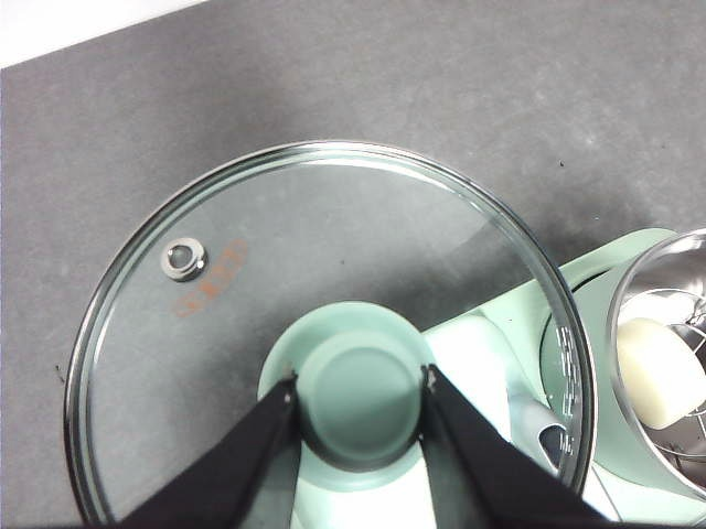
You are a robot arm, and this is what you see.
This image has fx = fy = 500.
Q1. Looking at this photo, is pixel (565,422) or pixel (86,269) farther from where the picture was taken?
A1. Pixel (86,269).

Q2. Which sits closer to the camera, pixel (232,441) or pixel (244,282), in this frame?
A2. Pixel (232,441).

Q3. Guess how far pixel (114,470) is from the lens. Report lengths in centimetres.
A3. 37.0 centimetres.

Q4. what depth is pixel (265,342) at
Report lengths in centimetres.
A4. 39.9 centimetres.

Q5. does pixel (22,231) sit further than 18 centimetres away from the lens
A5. Yes.

